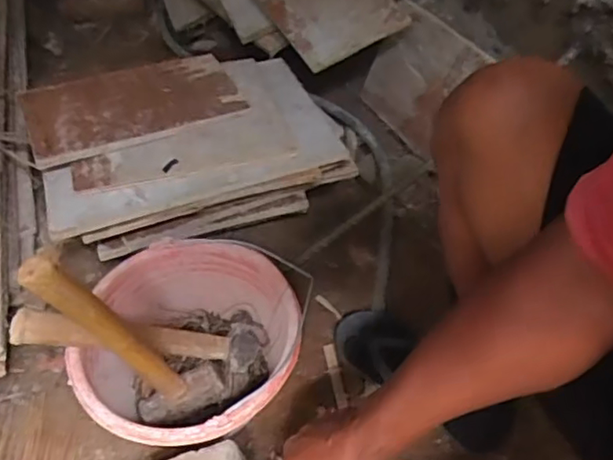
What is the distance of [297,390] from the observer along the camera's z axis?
0.82 meters

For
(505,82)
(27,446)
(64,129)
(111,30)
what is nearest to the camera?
(505,82)

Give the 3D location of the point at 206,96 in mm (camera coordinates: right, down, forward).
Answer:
(-158, -215, 952)

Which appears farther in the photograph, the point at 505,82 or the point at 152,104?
the point at 152,104

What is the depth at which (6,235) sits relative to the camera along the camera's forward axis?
953mm

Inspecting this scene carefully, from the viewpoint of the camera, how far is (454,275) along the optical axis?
57.6 centimetres

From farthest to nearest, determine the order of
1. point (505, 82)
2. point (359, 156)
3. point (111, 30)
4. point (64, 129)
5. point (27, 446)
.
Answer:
1. point (111, 30)
2. point (359, 156)
3. point (64, 129)
4. point (27, 446)
5. point (505, 82)

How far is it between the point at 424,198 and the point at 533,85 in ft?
1.97

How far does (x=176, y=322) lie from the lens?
826mm

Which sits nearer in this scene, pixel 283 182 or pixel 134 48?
pixel 283 182

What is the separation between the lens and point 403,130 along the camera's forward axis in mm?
1187

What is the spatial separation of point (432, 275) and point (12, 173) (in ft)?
2.45

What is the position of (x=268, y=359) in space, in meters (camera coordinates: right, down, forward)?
(-0.048, 0.171, 0.790)

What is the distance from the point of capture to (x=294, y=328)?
0.70m

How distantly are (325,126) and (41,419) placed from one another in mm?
596

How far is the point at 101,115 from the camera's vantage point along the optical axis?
0.91 metres

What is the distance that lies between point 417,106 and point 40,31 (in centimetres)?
108.0

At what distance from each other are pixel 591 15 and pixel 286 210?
0.54 m

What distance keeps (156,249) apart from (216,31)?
805 millimetres

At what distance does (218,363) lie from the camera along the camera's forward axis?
2.543ft

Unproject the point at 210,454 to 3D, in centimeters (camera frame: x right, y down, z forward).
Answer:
(-10.1, 23.9, 64.3)

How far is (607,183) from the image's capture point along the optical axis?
0.34 meters

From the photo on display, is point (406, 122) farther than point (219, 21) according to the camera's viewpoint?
No
